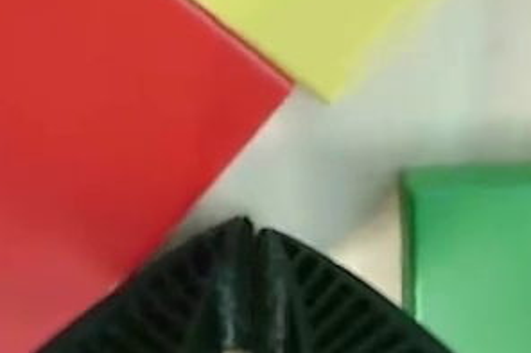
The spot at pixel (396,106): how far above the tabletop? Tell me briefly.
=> It's 0.0 cm up.
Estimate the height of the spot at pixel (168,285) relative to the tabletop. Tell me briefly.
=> Its height is 1.7 cm.
